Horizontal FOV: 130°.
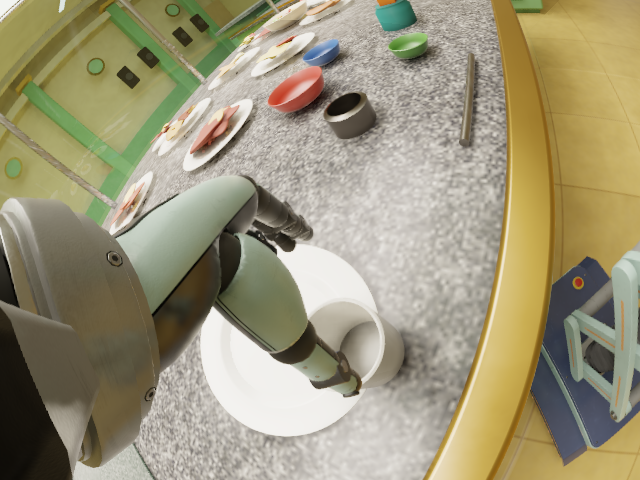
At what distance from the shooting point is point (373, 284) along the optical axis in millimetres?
368

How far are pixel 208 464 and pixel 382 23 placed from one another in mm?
1238

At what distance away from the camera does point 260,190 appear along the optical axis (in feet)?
0.47

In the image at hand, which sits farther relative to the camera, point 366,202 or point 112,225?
point 112,225

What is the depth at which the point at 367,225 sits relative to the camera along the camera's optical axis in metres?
0.42

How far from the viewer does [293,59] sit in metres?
1.03

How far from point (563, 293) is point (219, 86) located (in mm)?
2060

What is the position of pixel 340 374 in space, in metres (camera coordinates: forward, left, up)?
(0.122, -0.010, -0.063)

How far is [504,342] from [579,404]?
2.770 feet

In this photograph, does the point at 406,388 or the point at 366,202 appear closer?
the point at 406,388

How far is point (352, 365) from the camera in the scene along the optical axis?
1.033 ft

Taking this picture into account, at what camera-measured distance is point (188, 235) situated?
0.237ft

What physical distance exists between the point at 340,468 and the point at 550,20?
369.5 centimetres

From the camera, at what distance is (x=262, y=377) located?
0.35 metres

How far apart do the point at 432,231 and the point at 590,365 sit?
2.646ft

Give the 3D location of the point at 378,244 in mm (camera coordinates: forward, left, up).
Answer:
(394, -83, -6)

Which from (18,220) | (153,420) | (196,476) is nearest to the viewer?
(18,220)

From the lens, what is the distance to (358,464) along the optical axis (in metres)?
0.25

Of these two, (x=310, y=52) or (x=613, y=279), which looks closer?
(x=613, y=279)

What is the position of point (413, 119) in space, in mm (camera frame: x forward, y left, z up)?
(480, -178, 229)

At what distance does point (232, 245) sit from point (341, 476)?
13.09 inches

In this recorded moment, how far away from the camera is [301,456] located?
29.0cm

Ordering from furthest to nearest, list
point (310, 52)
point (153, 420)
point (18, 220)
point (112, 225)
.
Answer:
point (112, 225), point (310, 52), point (153, 420), point (18, 220)
